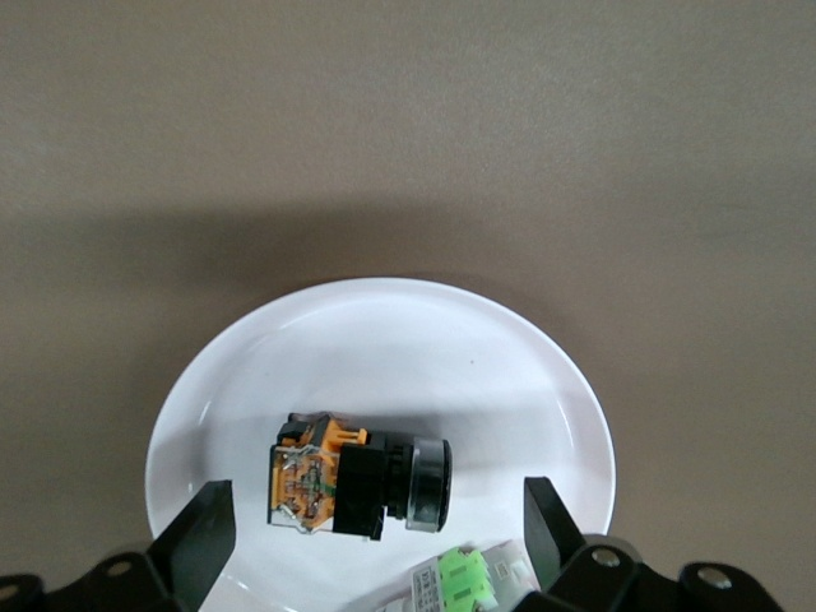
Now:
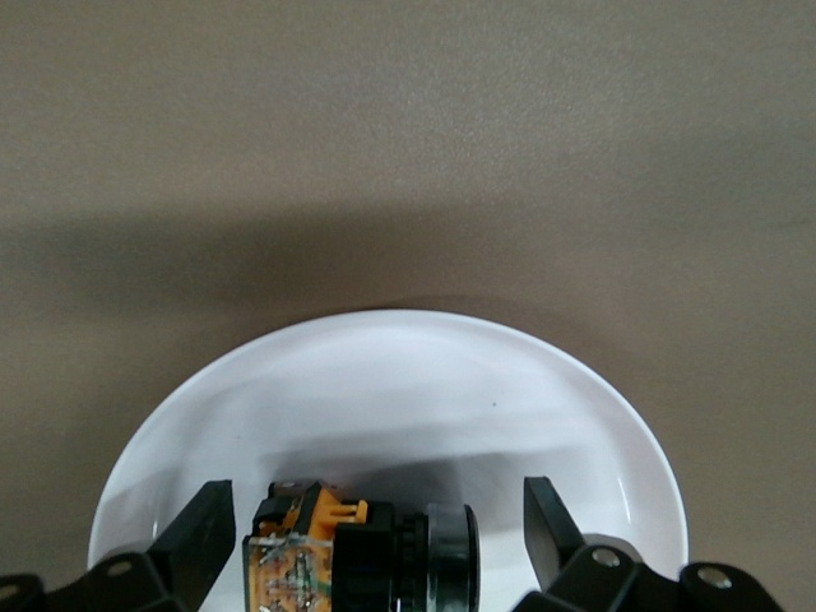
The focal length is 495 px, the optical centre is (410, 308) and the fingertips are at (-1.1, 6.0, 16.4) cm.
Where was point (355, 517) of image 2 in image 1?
[357, 440]
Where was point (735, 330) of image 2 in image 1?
[667, 317]
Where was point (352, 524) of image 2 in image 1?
[354, 444]
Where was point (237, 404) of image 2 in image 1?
[269, 348]
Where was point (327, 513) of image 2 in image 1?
[335, 435]
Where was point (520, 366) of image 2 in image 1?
[495, 333]
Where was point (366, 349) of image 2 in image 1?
[372, 310]
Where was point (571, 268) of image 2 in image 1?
[540, 257]
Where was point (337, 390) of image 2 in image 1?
[347, 342]
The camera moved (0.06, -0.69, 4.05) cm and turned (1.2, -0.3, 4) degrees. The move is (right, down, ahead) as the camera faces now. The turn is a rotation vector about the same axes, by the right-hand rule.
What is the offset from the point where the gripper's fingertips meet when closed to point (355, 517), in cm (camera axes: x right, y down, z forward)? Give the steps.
In image 1: (357, 440)
Lens distortion: small
Without the rotation = (357, 440) rotated by (-1.2, 0.3, -4) degrees = (369, 454)
Shift in y = 454 − 517 = -63 px
Pixels from centre = 454 − 308 = 146 px
Depth = (focal length × move down − pixels from centre × move ahead) / shift = (495 × (-0.69) − 146 × 4.05) / (-63) = (-341.55 − 591.3) / (-63) = -932.85 / (-63) = 14.8 cm
Right of the camera = (x − centre x) × depth / focal length = (355 − 410) × 14.8 / 495 = -1.6 cm
Down from the camera = (y − centre y) × depth / focal length = (517 − 308) × 14.8 / 495 = 6.2 cm
From the fingertips = (right, down, depth) − fingertips = (-1.6, 6.2, 14.8) − (-1.1, 6.0, 16.4) = (-0.5, 0.2, -1.6) cm
Between the fingers? yes
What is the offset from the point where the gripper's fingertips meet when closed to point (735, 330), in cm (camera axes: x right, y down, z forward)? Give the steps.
In image 1: (667, 317)
Lens distortion: small
Without the rotation = (667, 317) rotated by (-1.2, 0.3, -4) degrees = (671, 309)
Shift in x = 671 − 735 = -64 px
Pixels from centre = 671 − 410 = 261 px
Depth = (focal length × move right − pixels from centre × move ahead) / shift = (495 × 0.06 − 261 × 4.05) / (-64) = (29.7 − 1057.05) / (-64) = -1027.35 / (-64) = 16.1 cm
Right of the camera ≈ 10.7 cm
Down from the camera ≈ 0.8 cm
From the fingertips = (right, down, depth) − fingertips = (10.7, 0.8, 16.1) − (-1.1, 6.0, 16.4) = (11.8, -5.2, -0.3) cm
Between the fingers? no
